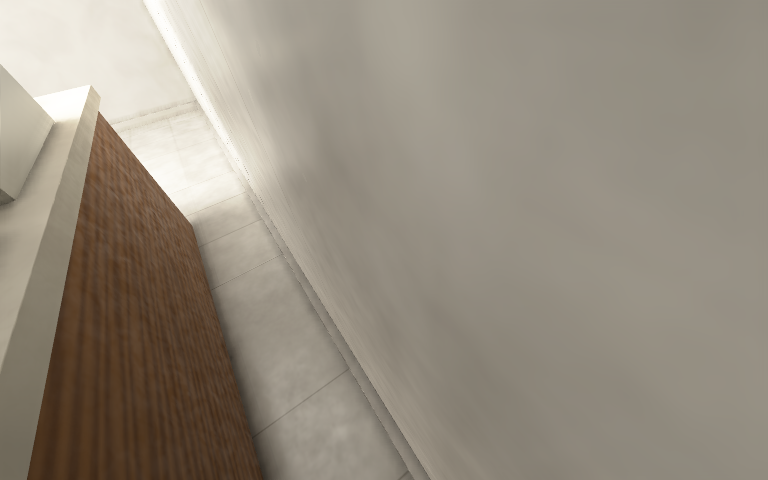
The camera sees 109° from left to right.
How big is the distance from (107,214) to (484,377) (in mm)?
1201

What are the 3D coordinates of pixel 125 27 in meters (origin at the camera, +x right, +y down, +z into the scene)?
(-2.611, -2.147, 2.808)

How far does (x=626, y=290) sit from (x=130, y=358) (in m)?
0.90

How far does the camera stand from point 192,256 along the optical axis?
1.51 meters

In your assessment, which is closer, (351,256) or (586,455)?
(586,455)

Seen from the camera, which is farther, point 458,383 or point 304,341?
point 304,341

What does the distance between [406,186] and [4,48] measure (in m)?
4.47

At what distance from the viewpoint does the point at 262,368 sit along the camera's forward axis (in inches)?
46.64

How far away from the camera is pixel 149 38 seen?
2.94 meters

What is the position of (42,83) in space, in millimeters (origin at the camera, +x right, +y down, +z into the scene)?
(-3332, -1527, 2712)

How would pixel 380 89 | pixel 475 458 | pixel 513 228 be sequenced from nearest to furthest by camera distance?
pixel 513 228 < pixel 380 89 < pixel 475 458

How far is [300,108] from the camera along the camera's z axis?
0.20 meters

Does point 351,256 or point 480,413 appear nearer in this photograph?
point 480,413

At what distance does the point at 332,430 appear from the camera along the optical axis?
100.8cm

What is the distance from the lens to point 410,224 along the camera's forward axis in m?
0.14

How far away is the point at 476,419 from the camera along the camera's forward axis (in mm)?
201

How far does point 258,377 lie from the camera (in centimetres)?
116.0

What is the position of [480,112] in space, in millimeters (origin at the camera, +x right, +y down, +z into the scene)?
(26, -34, 75)

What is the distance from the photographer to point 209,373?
968mm

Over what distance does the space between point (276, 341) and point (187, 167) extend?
205.7 cm

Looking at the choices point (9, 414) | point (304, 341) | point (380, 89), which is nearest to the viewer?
point (380, 89)

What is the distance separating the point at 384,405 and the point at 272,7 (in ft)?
3.54

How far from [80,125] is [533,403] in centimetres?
148.6
